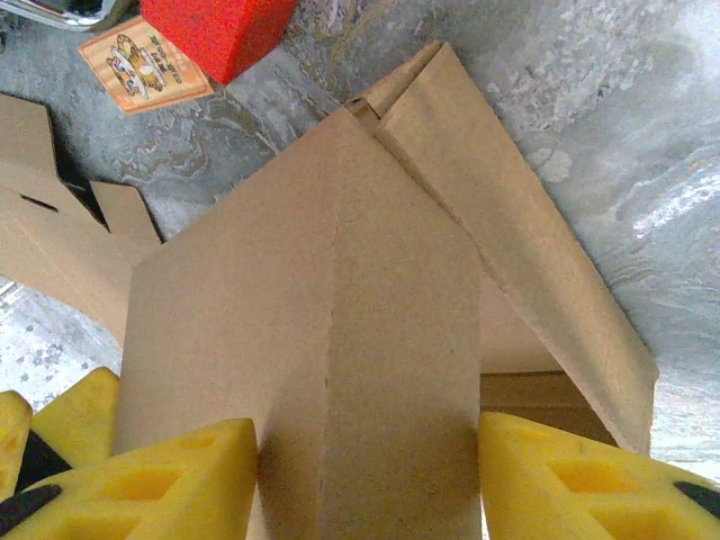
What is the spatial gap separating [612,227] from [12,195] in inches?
15.18

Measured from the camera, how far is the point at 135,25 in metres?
0.145

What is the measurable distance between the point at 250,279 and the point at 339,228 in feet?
0.129

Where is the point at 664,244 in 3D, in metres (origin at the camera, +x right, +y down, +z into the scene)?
(0.090, -0.008, 0.130)

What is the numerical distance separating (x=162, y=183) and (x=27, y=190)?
0.135m

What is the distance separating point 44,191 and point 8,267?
1.006 feet

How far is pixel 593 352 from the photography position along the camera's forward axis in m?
0.133

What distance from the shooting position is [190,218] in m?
0.249

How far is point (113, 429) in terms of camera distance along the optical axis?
0.729 feet

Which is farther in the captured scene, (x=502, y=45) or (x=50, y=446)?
(x=50, y=446)

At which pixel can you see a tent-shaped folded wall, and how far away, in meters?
(383, 293), 0.092 meters

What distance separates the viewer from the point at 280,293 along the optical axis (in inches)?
4.09

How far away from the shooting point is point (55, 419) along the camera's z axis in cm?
22.2

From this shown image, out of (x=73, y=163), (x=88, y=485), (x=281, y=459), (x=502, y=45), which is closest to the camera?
(x=88, y=485)

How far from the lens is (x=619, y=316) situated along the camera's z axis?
150 millimetres

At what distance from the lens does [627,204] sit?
0.126m

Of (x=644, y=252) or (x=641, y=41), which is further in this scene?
(x=644, y=252)

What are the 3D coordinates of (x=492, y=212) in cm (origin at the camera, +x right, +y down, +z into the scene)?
(3.4, -1.5, 11.5)
